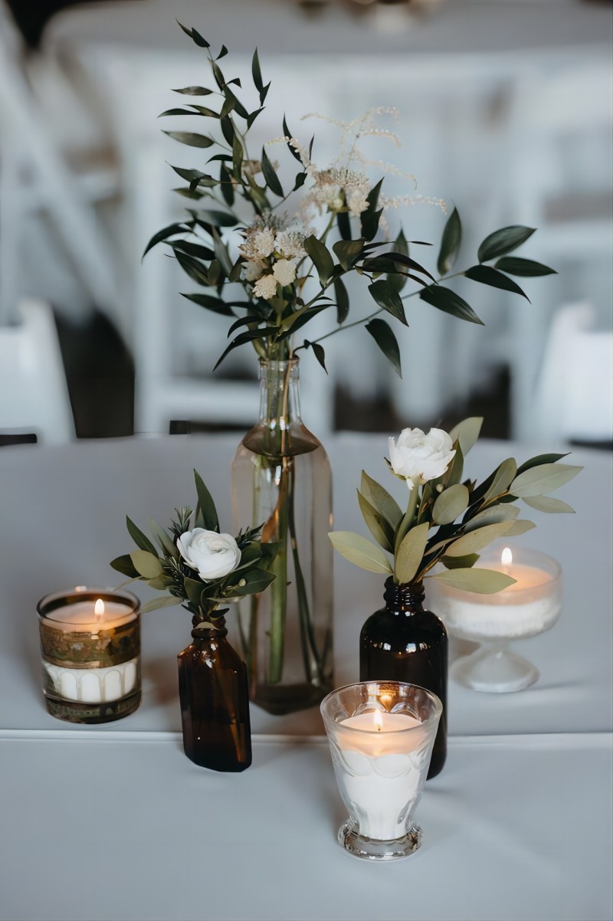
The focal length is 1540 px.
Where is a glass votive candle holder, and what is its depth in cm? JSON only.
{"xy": [380, 762], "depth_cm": 95.7}
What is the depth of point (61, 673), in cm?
111.3
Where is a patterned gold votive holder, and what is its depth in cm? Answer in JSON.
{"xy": [90, 654], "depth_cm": 110.0}
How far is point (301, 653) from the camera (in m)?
1.146
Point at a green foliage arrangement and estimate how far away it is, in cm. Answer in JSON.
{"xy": [292, 244], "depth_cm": 105.3}
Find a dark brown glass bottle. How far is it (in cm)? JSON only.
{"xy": [408, 652], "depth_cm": 104.0}
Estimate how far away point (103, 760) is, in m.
1.090
